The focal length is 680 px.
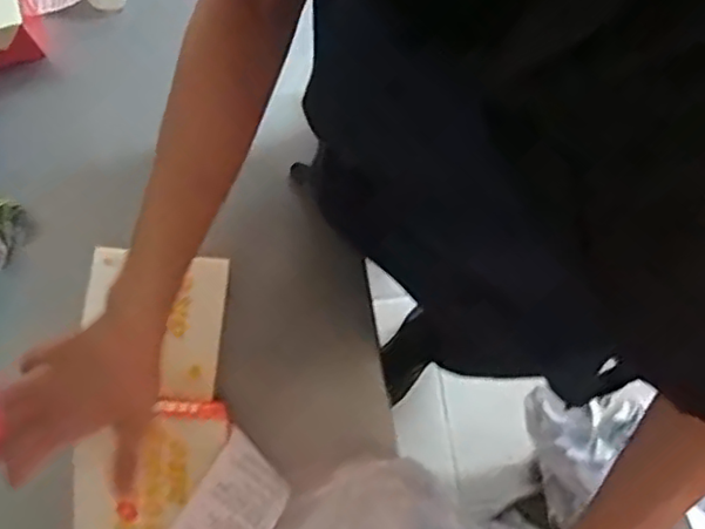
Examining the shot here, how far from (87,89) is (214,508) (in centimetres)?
58.6

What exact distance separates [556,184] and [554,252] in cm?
4.2

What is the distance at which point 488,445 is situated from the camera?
53.64 inches

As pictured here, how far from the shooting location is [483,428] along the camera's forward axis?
54.05 inches

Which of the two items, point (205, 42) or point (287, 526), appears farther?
point (287, 526)

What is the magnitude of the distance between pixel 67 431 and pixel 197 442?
9.1cm

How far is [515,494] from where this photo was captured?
1.325 m

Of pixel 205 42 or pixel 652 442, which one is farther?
pixel 652 442

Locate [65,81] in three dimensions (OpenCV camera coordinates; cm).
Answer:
(-36.2, -23.0, 80.1)

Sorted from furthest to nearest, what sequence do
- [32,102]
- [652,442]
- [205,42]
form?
[32,102], [652,442], [205,42]

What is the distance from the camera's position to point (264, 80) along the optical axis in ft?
1.334

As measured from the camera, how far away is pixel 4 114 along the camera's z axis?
756 mm

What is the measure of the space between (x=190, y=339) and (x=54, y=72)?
1.522 ft

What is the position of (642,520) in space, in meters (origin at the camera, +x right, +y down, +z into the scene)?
(0.155, 0.137, 0.408)

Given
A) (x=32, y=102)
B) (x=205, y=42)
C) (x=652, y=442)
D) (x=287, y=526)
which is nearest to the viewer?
(x=205, y=42)

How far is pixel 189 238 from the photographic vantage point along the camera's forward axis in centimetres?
41.3

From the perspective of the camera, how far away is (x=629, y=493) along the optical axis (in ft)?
1.373

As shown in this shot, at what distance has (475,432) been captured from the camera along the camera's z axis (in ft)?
4.498

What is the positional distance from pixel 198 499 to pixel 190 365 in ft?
0.306

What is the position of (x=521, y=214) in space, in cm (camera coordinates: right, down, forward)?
(10.3, -3.3, 44.1)

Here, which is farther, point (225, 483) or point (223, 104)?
point (225, 483)

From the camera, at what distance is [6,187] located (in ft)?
2.656

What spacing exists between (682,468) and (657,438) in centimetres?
2.1
